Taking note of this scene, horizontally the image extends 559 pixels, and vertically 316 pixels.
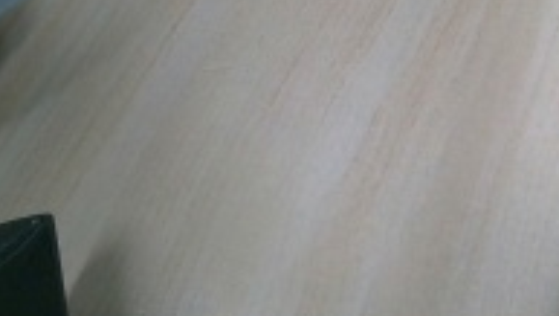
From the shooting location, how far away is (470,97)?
0.118 m

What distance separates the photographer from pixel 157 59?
0.409ft

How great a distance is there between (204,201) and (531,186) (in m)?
0.057

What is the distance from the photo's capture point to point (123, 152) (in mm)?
114

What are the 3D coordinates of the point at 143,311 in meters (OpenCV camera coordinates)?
(-0.021, 0.024, 0.099)

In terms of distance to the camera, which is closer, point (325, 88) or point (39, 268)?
point (39, 268)

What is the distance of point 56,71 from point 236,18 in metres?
0.036

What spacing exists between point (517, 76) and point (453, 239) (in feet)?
0.124

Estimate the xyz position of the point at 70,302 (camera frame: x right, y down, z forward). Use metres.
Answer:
(-0.033, 0.023, 0.100)

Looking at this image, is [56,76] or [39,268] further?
[56,76]

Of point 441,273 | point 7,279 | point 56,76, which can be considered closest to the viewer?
point 7,279

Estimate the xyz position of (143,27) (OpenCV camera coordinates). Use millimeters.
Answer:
(-27, -26, 129)

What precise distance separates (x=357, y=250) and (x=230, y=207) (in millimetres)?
23

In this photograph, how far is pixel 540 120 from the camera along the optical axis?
115mm

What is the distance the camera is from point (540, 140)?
0.371ft

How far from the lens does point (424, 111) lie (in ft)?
0.384

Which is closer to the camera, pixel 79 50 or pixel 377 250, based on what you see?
pixel 377 250

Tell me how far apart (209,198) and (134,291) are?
0.020m

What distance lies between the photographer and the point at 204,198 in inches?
4.28

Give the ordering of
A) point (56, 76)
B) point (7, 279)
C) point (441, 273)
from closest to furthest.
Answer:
point (7, 279) < point (441, 273) < point (56, 76)

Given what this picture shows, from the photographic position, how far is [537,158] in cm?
11.1

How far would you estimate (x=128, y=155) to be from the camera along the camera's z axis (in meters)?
0.114

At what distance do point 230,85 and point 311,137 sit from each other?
0.75 inches
